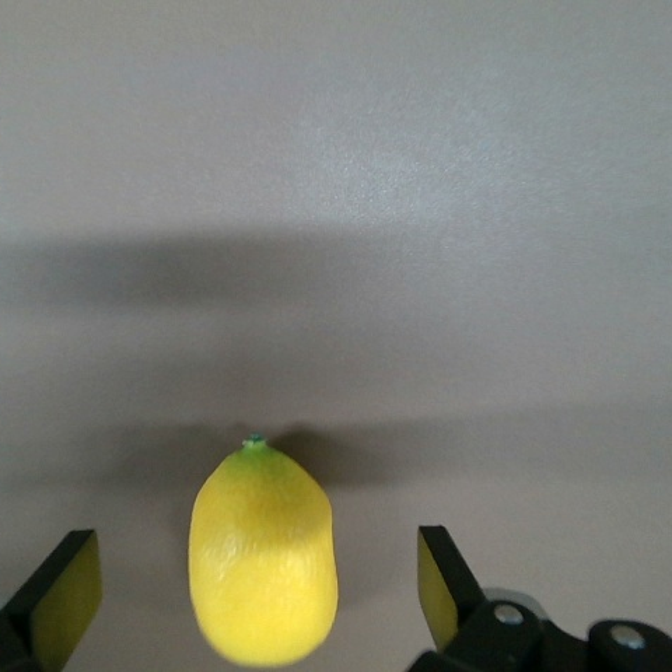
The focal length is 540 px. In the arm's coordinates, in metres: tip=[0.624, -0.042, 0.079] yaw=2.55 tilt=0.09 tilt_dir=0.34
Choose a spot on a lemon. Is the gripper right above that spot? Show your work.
Lemon: pixel (262, 553)
Going straight down, the gripper lands at: (273, 468)
Error right in the picture: about -0.003 m
Error up in the picture: about -0.022 m
Picture right, in the arm's axes = (cos(yaw), sin(yaw)) = (cos(2.55), sin(2.55)) = (-0.830, 0.558)
Picture up, in the arm's axes = (-sin(yaw), cos(yaw)) = (-0.558, -0.830)
Move = error right * picture right + error up * picture up = -0.003 * (-0.830, 0.558) + (-0.022) * (-0.558, -0.830) = (0.015, 0.017) m
Target = tip + move = (0.624, -0.042) + (0.015, 0.017) = (0.639, -0.025) m
Length of the move = sqrt(0.015^2 + 0.017^2) = 0.023 m
Lined up (within 0.02 m)? 0.023 >= 0.02, so no
